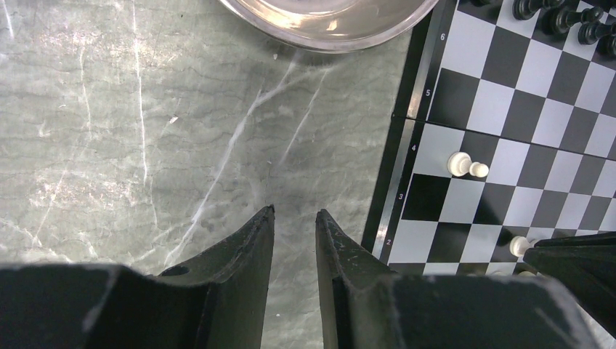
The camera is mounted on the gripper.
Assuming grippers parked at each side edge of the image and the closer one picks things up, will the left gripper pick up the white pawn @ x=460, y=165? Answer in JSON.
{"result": "no"}
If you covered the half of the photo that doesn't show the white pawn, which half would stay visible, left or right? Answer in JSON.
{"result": "right"}
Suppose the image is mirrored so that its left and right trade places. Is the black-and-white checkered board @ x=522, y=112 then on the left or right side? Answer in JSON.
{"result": "left"}
